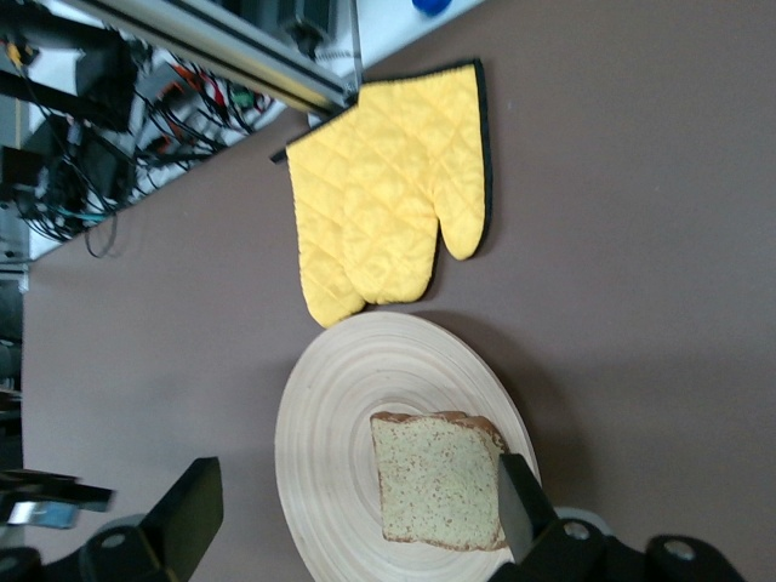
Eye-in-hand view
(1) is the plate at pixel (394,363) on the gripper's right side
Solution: yes
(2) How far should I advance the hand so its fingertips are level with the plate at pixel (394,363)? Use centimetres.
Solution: 28.1cm
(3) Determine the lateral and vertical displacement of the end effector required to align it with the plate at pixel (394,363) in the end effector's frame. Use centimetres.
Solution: 1.7cm to the right and 4.0cm down
